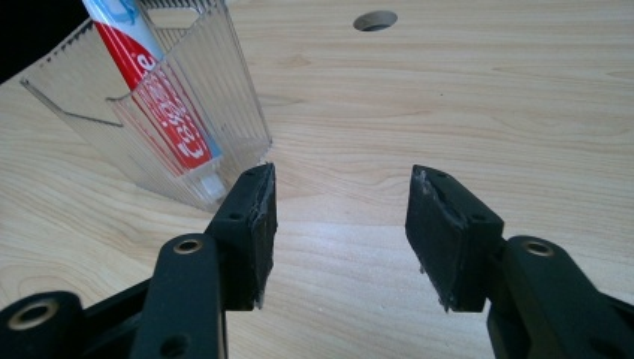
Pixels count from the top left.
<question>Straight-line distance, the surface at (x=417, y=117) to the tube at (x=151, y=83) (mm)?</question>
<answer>186</answer>
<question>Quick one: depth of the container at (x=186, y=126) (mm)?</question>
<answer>185</answer>
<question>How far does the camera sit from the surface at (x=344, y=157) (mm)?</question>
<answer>242</answer>
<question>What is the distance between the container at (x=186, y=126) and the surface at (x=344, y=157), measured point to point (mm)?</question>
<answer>112</answer>
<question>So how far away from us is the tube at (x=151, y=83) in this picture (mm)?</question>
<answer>158</answer>
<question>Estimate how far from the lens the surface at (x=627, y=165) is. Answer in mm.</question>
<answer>190</answer>
